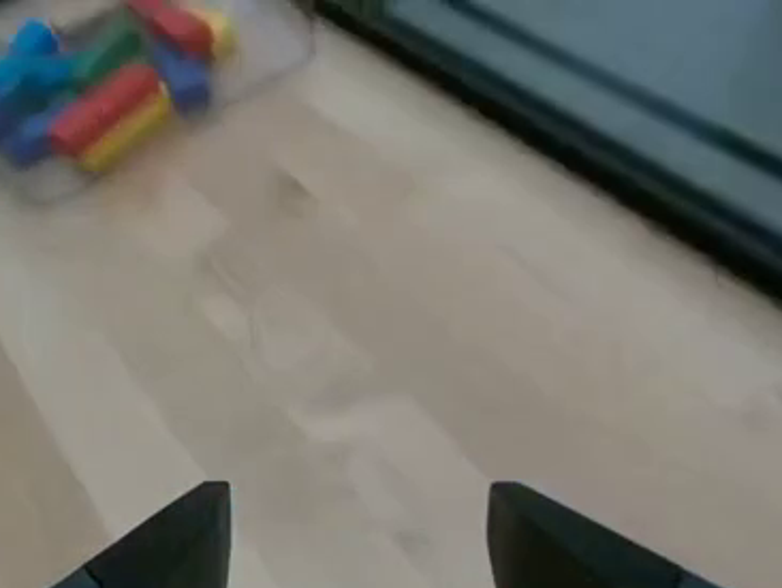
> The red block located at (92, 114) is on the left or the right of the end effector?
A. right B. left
B.
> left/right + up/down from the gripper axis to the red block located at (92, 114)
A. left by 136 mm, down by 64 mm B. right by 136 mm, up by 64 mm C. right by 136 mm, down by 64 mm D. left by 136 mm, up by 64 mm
D.
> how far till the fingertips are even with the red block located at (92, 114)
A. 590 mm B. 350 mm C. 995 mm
B.
